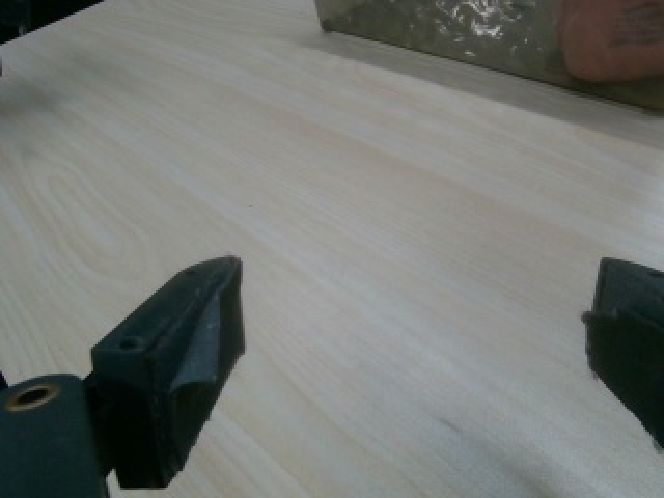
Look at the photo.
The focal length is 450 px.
the surface at 115,71 camera depth (centimeters) ... 37.9
range the surface at 40,372 to the surface at 115,71 (centimeters) ... 27.7
which farther the surface at 36,88 or the surface at 102,171 ... surface at 36,88
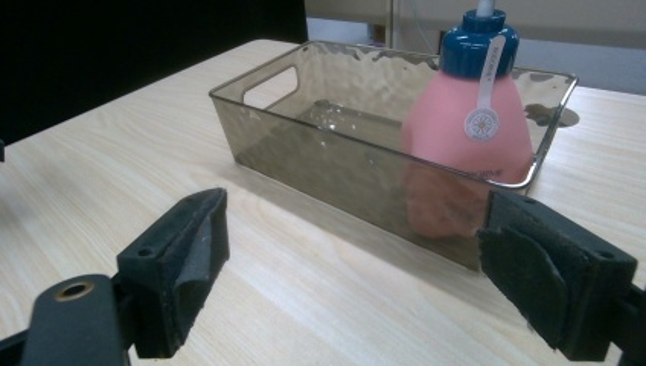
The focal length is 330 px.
the surface at 191,284 camera depth (centimeters) ... 7.4
range the surface at 383,197 to the surface at 35,41 (centimeters) ... 88.3
which farther the surface at 171,256 or the surface at 383,197 ... surface at 383,197
